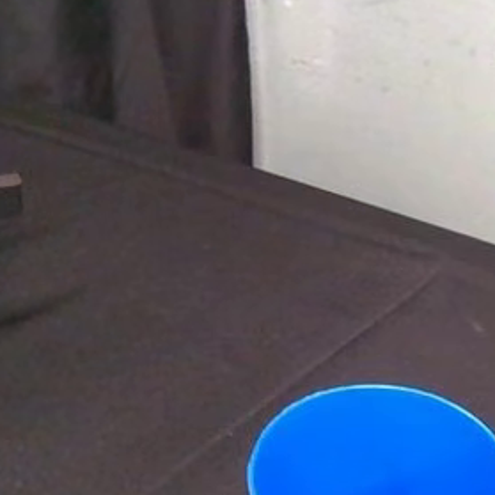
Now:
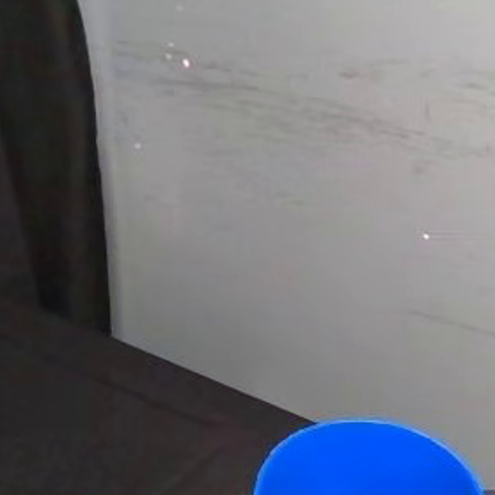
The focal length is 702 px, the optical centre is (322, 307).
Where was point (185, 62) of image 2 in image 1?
out of view
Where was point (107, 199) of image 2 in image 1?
[252, 67]
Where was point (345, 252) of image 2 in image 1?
out of view
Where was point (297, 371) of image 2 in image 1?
hidden
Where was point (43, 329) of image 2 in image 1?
[214, 171]
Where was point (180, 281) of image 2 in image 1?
[330, 153]
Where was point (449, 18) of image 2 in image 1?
out of view
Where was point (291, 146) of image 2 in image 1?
out of view
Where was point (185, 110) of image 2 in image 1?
out of view
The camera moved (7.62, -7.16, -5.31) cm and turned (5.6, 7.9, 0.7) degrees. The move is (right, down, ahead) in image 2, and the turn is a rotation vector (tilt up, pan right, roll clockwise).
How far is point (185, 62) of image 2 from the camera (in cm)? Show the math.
Match in image 1: out of view, so can't triangulate
Depth by eye ≈ 80.5 cm
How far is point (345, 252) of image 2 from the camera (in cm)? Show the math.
Match in image 1: out of view, so can't triangulate
Depth by eye ≈ 78.6 cm
